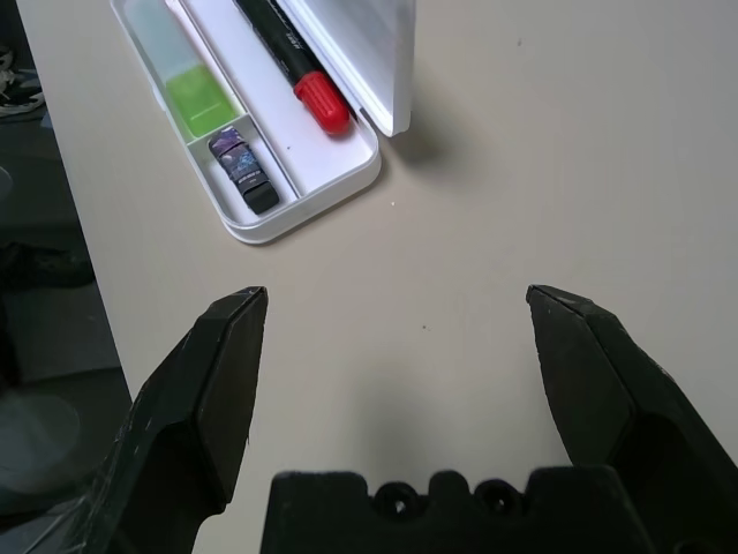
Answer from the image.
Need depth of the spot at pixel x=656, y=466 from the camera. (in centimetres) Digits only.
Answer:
7.6
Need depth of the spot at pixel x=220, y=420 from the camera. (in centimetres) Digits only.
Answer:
8.7
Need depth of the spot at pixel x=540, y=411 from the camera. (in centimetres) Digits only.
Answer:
18.8
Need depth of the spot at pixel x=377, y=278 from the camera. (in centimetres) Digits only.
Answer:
21.5
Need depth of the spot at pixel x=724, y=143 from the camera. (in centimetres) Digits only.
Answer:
21.4
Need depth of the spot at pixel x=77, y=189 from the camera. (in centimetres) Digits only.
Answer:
25.2
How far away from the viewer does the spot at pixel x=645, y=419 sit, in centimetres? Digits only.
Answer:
7.5
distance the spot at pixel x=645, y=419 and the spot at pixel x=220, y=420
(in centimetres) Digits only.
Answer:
7.5
